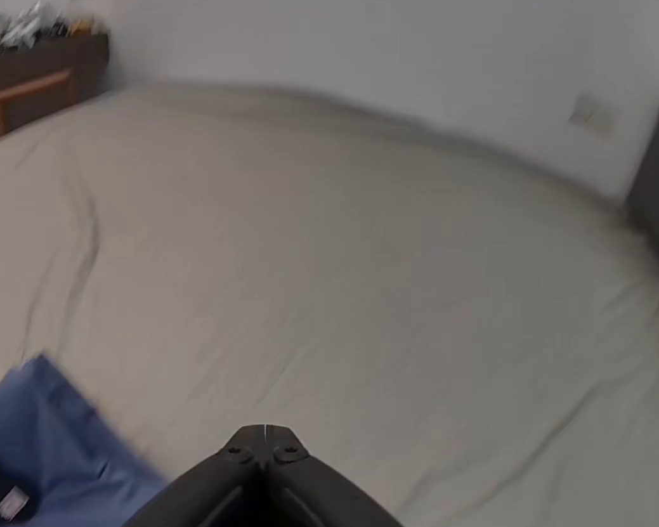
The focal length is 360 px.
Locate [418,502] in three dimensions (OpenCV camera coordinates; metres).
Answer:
(0.087, 0.209, 0.270)

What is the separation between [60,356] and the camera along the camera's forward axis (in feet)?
0.988

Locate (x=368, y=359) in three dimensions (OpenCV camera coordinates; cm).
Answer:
(4.4, 10.4, 38.7)

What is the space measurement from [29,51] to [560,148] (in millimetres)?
2014

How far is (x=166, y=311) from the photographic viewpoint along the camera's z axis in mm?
384

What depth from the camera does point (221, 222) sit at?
540 millimetres

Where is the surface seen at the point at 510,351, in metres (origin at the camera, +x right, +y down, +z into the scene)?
(0.242, 0.112, 0.433)

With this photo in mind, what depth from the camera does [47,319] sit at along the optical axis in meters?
0.331

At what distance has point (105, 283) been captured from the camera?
0.395 m

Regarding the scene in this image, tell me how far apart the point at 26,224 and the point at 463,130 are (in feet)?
4.245

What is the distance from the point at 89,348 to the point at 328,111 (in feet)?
3.360

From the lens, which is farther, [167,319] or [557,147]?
[557,147]

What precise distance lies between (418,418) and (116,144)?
0.856 m

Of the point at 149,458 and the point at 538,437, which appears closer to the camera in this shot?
the point at 149,458

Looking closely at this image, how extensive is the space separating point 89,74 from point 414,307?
1.696 m

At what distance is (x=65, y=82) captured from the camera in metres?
1.051

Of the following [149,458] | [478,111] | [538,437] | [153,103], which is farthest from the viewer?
[478,111]

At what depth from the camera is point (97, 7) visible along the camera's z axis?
1.156 meters

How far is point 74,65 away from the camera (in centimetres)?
113.5

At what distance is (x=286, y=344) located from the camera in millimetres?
384

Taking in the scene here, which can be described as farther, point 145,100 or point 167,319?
point 145,100

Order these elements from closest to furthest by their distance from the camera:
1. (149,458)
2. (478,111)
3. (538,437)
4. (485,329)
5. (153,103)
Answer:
(149,458) < (538,437) < (485,329) < (153,103) < (478,111)

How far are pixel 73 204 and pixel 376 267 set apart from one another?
0.528m
